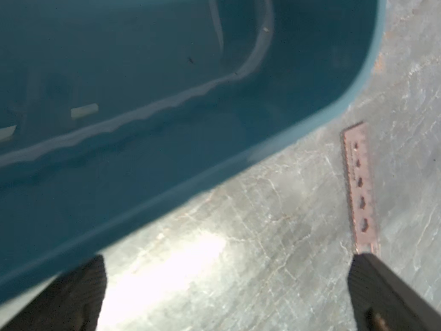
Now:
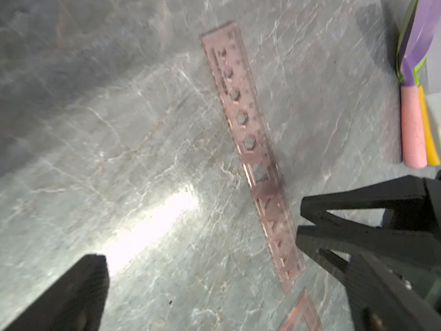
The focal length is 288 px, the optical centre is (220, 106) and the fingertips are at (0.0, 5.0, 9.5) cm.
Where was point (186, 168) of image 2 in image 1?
[317, 239]
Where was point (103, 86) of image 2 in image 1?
[279, 164]
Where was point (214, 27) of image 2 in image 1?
[352, 124]
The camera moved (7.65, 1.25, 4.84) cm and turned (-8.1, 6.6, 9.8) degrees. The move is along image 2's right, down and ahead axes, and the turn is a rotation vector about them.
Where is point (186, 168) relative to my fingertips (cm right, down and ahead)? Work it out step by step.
In image 1: (317, 239)
Lens distortion: small
Corrected for the turn = (317, 239) rotated by (8.1, -6.6, -9.8) degrees = (294, 175)
Shift in x = 294 - 186 = 108 px
Pixels from centre = 294 - 220 = 74 px
Depth = (focal length · move right - pixels from centre · move ahead) / shift = (288 · 7.65 - 74 · 4.84) / 108 = (2203.2 - 358.16) / 108 = 1845.04 / 108 = 17.1 cm
Right of the camera ≈ -2.0 cm
Down from the camera ≈ 3.4 cm
From the fingertips = (right, down, depth) - fingertips = (-2.0, 3.4, 17.1) - (0.0, 5.0, 9.5) = (-2.0, -1.6, 7.6) cm
Between the fingers? no
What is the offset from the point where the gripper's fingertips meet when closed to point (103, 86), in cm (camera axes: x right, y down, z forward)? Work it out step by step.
In image 1: (279, 164)
Lens distortion: small
Corrected for the turn = (279, 164) rotated by (8.1, -6.6, -9.8) degrees = (250, 114)
Shift in x = 250 - 103 = 147 px
Pixels from centre = 250 - 220 = 30 px
Depth = (focal length · move right - pixels from centre · move ahead) / shift = (288 · 7.65 - 30 · 4.84) / 147 = (2203.2 - 145.2) / 147 = 2058 / 147 = 14.0 cm
Right of the camera = (x - centre x) · depth / focal length = (103 - 220) · 14.0 / 288 = -5.7 cm
Down from the camera = (y - centre y) · depth / focal length = (86 - 106) · 14.0 / 288 = -1.0 cm
From the fingertips = (right, down, depth) - fingertips = (-5.7, -1.0, 14.0) - (0.0, 5.0, 9.5) = (-5.7, -6.0, 4.5) cm
Between the fingers? no
